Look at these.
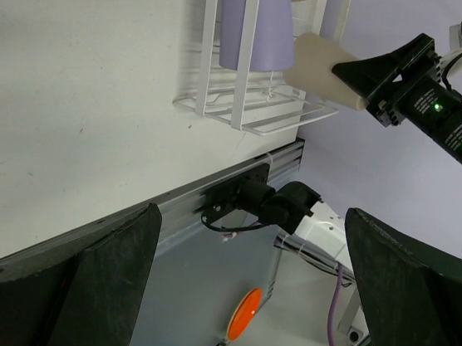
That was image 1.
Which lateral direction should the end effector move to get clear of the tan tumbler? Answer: left
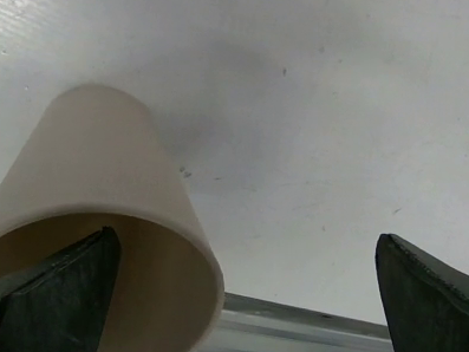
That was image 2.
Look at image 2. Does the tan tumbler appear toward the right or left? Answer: left
